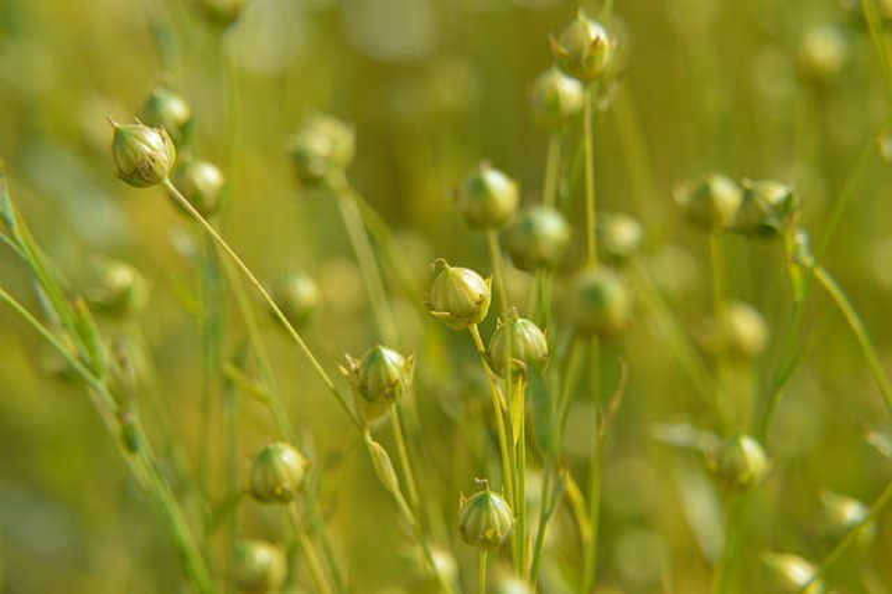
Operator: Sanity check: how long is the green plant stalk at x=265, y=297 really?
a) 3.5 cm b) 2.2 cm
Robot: a) 3.5 cm
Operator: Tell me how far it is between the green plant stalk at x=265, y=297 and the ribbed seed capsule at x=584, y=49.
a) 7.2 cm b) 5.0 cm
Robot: b) 5.0 cm
